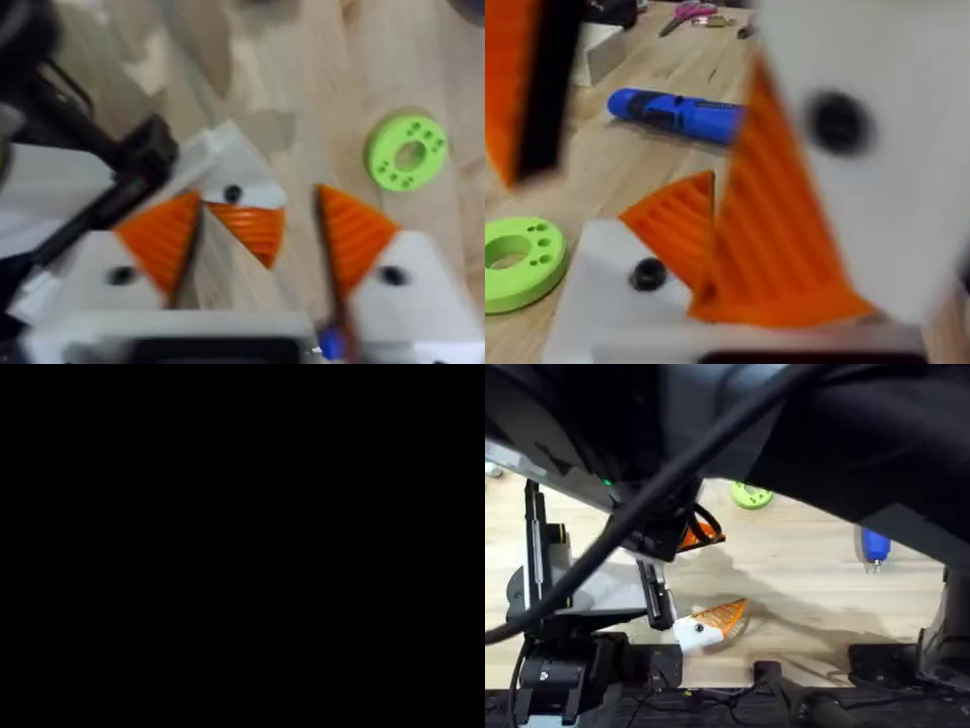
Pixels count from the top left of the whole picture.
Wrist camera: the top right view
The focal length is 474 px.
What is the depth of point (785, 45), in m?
0.080
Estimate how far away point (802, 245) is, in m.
0.101
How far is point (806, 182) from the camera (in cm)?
9.2
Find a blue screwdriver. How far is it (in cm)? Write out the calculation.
Location: (681, 116)
Endpoints: (671, 132), (677, 95)
Size in pixels = sqrt((677 - 671)**2 + (132 - 95)**2) = 37 px
Real size ~ 4.3 cm
Depth = focal length * real size / size in pixels = 474 * 4.3 / 37 = 55.1 cm
